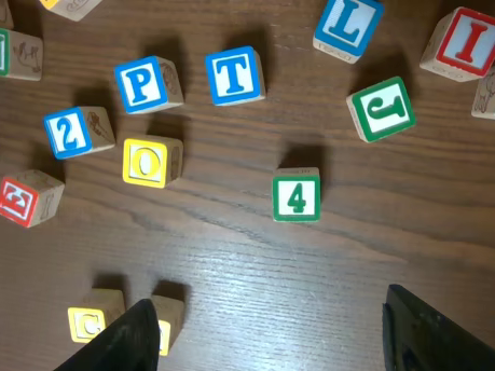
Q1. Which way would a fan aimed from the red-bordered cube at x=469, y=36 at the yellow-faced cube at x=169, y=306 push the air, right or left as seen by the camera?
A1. left

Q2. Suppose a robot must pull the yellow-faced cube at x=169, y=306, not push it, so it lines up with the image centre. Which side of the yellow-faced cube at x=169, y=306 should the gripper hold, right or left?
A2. right

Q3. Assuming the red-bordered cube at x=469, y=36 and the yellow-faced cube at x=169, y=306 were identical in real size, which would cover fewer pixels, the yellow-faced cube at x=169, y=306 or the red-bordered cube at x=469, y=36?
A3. the yellow-faced cube

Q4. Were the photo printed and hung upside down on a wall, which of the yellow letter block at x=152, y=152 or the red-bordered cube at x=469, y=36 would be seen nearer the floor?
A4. the red-bordered cube

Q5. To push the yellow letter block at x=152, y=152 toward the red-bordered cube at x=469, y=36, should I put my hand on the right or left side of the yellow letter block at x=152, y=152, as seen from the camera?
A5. left

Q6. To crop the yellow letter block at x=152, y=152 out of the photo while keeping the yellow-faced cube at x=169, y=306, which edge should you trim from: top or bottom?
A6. top

